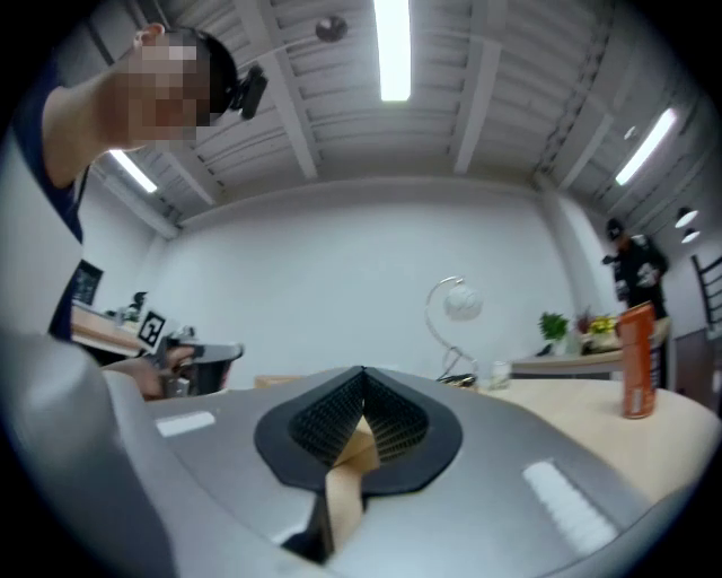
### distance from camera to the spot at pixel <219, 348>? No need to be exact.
about 214 millimeters

